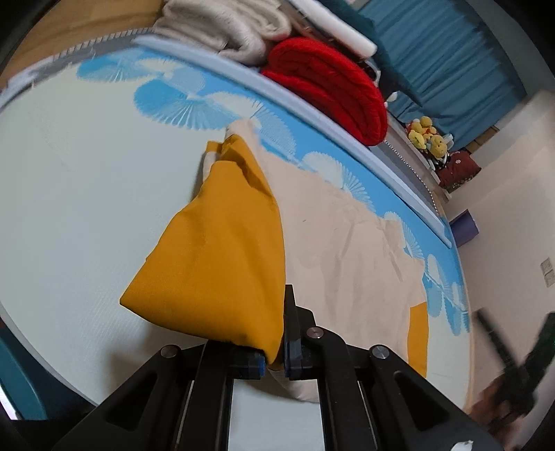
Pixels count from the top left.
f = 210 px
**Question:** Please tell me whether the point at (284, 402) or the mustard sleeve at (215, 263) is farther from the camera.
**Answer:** the point at (284, 402)

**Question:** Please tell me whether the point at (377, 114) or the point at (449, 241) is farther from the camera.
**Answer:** the point at (449, 241)

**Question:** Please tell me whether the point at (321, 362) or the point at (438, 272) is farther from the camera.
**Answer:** the point at (438, 272)

